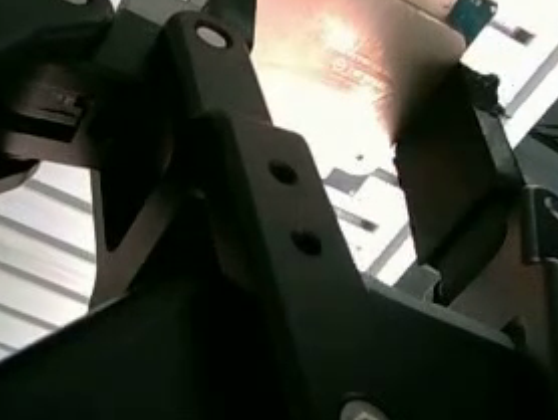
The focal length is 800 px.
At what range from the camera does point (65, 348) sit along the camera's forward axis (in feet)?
0.22

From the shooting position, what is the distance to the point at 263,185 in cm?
8.2

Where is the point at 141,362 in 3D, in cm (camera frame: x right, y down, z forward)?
(-1.1, 1.2, 6.9)

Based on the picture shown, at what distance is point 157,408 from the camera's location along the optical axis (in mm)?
66

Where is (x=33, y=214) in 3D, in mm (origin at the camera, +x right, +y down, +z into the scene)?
(-161, 2, 528)

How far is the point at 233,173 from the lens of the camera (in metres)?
0.08

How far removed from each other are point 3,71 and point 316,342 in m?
0.05

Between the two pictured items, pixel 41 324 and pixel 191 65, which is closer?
pixel 191 65

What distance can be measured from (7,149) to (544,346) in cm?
7.0

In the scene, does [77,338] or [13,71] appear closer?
[77,338]

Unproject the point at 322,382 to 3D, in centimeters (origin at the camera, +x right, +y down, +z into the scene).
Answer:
(0.3, 1.4, 6.7)

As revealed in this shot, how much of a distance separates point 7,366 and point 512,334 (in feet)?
0.20

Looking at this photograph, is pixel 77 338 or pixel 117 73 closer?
pixel 77 338

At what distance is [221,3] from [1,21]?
3.9 cm

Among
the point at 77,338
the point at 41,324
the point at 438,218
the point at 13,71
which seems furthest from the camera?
the point at 41,324

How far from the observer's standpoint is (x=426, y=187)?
0.14 meters

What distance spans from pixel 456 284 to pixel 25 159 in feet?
0.22

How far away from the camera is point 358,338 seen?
0.07 m

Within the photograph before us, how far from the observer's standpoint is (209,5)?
0.12 meters

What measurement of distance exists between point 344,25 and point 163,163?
0.06 m

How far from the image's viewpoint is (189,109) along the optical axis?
93 mm

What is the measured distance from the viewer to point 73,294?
57.5 cm

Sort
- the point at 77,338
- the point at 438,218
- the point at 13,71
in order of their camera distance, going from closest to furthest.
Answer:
the point at 77,338, the point at 13,71, the point at 438,218
